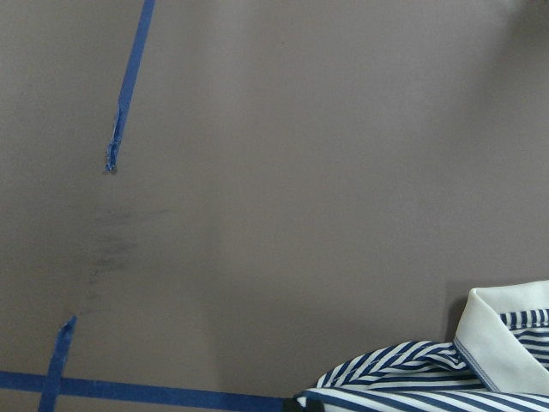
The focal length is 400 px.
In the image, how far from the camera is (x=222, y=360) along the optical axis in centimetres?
26.1

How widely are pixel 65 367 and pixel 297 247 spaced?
0.559ft

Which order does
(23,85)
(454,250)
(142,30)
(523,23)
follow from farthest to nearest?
(523,23), (142,30), (23,85), (454,250)

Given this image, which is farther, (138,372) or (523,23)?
(523,23)

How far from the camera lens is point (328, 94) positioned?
335 mm

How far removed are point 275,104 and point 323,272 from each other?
0.143m

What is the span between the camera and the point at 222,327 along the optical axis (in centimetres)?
26.7

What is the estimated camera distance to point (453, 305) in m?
0.282

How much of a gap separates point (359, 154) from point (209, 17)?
0.593ft

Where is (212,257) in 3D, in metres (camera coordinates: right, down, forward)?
(-0.044, 0.035, 0.282)

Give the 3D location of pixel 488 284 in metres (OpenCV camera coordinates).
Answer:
(0.155, 0.055, 0.289)

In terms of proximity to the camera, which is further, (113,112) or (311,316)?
(113,112)

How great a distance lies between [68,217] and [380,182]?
23.3 centimetres

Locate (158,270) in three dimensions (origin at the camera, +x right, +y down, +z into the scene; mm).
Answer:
(-81, 43, 277)

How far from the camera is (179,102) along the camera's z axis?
323 millimetres

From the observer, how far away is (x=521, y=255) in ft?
0.979

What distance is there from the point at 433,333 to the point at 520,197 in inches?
5.22

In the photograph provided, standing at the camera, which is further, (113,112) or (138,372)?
(113,112)

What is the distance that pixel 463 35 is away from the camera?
366 mm

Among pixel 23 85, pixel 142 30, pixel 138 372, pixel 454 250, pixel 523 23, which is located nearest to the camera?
pixel 138 372

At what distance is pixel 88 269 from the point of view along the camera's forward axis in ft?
0.902

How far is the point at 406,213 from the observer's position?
30.4 centimetres
